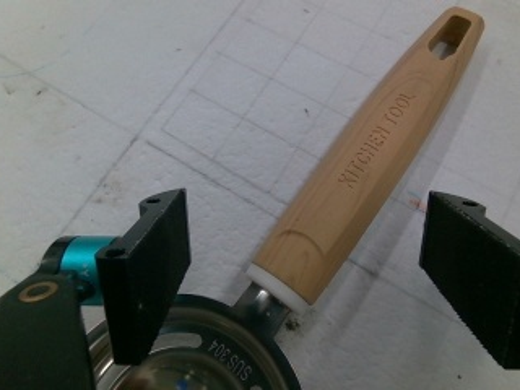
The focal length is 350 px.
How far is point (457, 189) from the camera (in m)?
0.117
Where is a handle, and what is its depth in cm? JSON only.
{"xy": [366, 166], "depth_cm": 10.2}
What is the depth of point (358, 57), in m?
0.136
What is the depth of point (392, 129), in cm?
10.6
